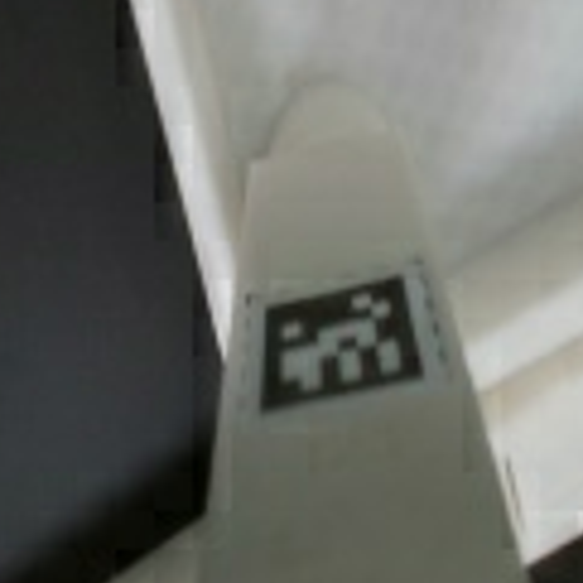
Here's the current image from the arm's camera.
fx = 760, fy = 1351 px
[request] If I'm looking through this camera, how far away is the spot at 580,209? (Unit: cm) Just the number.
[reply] 17.1
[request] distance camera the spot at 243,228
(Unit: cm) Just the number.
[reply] 13.3
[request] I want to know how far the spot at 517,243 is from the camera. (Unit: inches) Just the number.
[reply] 6.9
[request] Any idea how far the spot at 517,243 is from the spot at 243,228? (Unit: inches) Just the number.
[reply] 2.9
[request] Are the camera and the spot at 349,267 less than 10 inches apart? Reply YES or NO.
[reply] YES
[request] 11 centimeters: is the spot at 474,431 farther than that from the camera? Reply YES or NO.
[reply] NO
